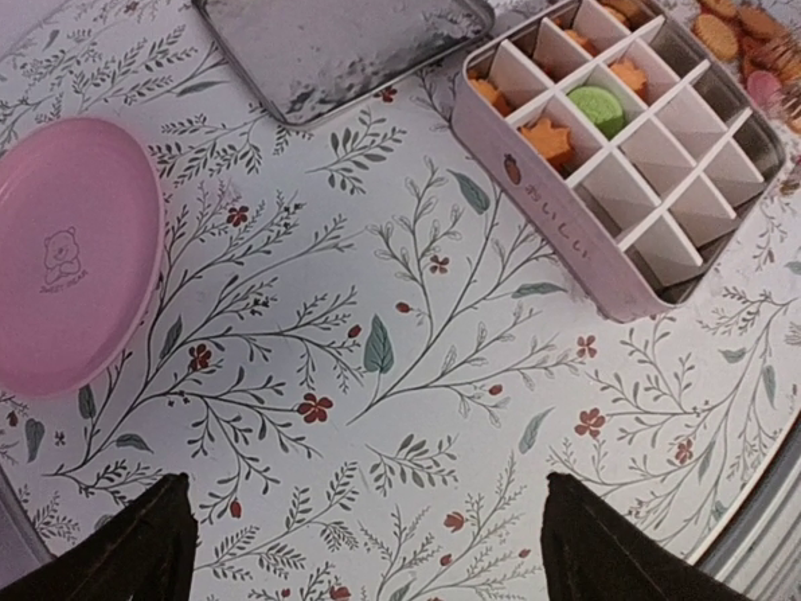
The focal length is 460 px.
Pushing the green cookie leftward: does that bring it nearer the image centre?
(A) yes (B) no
(A) yes
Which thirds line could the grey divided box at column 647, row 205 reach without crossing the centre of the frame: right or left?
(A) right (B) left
(A) right
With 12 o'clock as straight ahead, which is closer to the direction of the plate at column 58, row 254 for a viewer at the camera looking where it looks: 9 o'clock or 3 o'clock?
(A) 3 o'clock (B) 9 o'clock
(B) 9 o'clock
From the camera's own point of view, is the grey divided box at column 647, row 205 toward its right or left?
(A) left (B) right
(B) right
